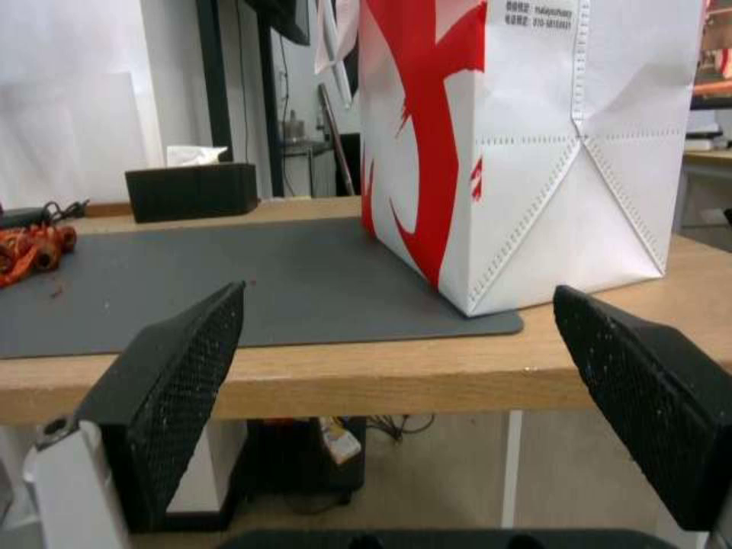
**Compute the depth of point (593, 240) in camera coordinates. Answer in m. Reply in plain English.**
From where the picture was taken, point (593, 240) is about 0.303 m away.

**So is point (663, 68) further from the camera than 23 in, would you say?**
nope

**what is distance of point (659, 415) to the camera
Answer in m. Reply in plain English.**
In this image, the depth of point (659, 415) is roughly 0.078 m.

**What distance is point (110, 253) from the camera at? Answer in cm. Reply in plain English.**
Point (110, 253) has a depth from the camera of 52.2 cm.

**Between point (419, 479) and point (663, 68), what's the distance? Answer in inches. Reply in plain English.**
Point (663, 68) lies at a distance from point (419, 479) of about 44.4 in.

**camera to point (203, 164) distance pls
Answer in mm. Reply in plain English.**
From the viewpoint of this photo, point (203, 164) is 724 mm away.

